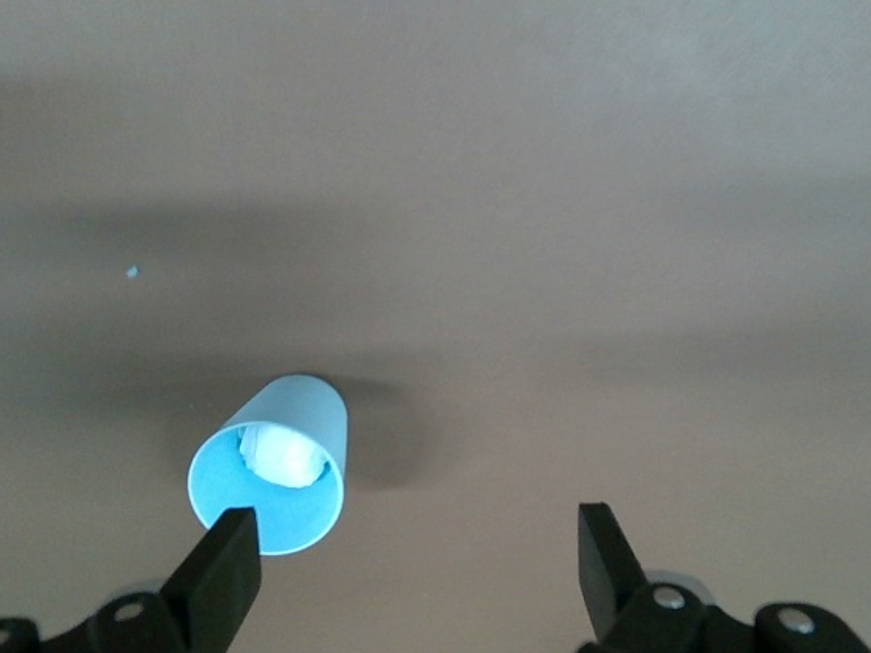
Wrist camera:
Prompt: What is the forward (approach-axis) distance from the jaw tips to the blue cup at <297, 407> in mm?
Response: Approximately 156 millimeters.

Prompt: To get my fingers lined up with the blue cup, which way and how far do I move sideways in mm?
Response: 74 millimeters left.

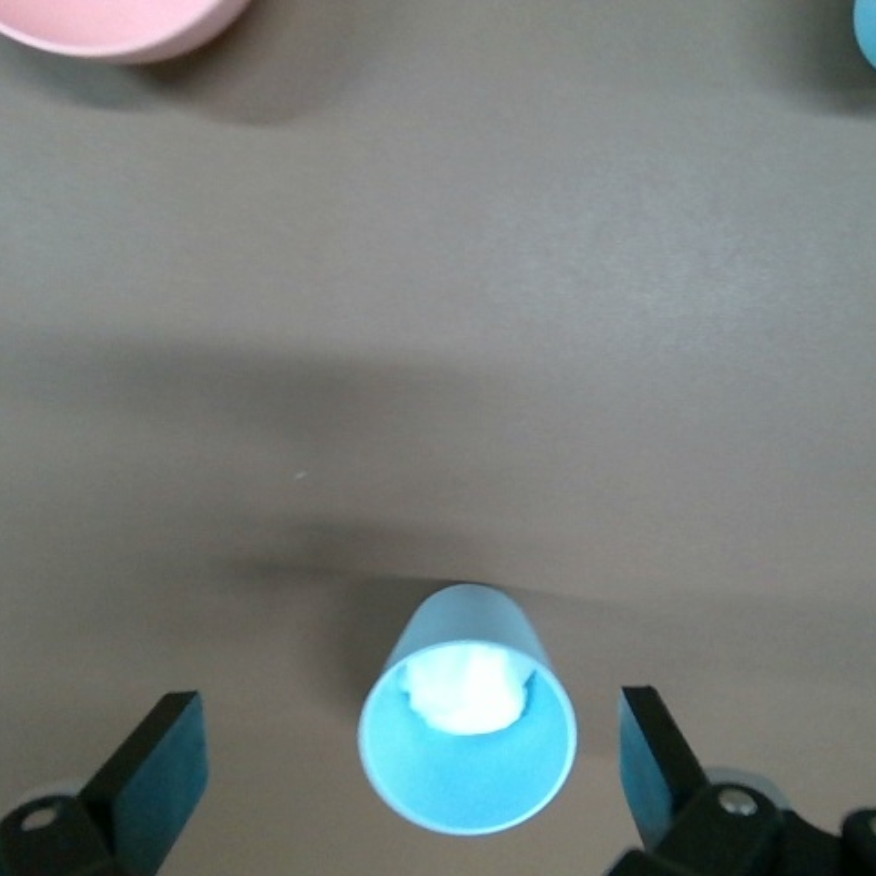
Prompt: What is the forward (approach-axis) distance from the jaw tips to the cup at <453, 783> in mm?
Response: Approximately 106 millimeters.

Prompt: To get my fingers lined up with the cup at <453, 783>, which way and how far do I move sideways in mm?
Response: 9 millimeters right.

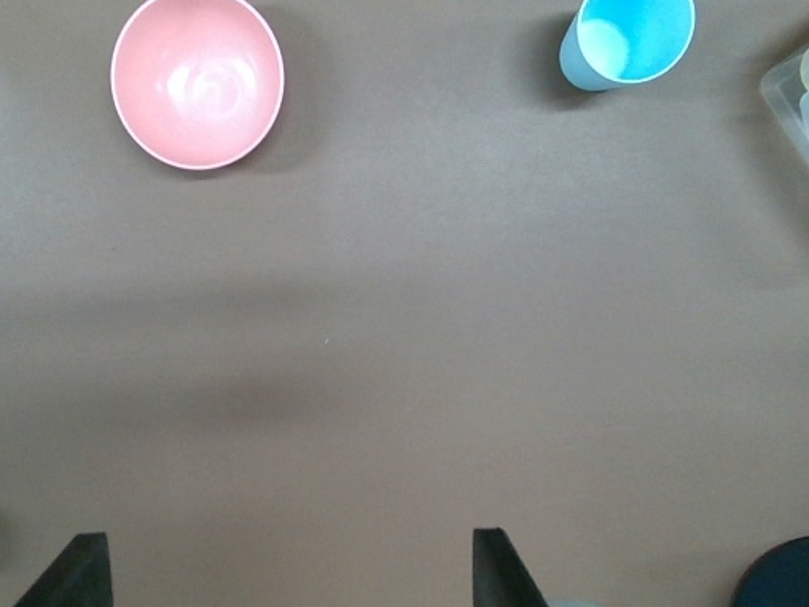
Prompt: What is the forward (approach-axis) distance from the jaw tips to the pink bowl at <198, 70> in mm?
Response: Approximately 357 millimeters.

Prompt: To get my fingers lined up with the pink bowl, which way and how far do I move sideways in mm?
Response: 96 millimeters left.

